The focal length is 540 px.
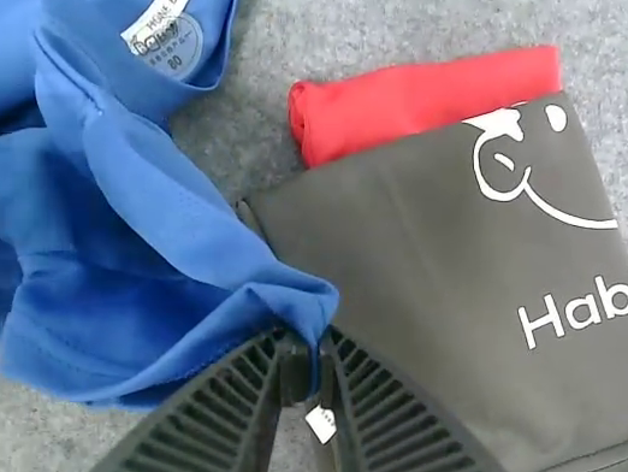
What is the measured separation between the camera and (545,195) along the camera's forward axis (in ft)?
0.71

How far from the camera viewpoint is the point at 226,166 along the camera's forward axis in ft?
0.85

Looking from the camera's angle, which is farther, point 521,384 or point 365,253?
point 521,384

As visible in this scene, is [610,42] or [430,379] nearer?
[430,379]

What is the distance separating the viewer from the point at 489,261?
0.695 feet

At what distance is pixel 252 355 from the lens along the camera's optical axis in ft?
0.38

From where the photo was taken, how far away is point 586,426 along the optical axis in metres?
0.22

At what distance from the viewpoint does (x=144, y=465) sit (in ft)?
0.27

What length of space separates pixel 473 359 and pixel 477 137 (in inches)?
3.44

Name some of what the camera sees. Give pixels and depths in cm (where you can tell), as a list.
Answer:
- folded dark grey shirt (472, 320): 21.1 cm
- blue shirt (99, 199)
- folded red shirt (422, 99): 25.7 cm

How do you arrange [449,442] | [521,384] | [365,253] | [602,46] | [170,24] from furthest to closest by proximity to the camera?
[602,46]
[170,24]
[521,384]
[365,253]
[449,442]

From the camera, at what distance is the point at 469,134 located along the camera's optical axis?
20.9 centimetres

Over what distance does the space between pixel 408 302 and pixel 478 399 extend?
2.07 inches

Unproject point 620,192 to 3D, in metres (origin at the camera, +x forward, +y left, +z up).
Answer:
(0.299, -0.174, 0.025)

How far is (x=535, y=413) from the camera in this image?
0.22 meters

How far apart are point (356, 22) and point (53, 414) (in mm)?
230

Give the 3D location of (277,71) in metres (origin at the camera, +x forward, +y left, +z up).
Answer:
(0.268, 0.018, 0.080)

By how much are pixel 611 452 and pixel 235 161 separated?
209 millimetres
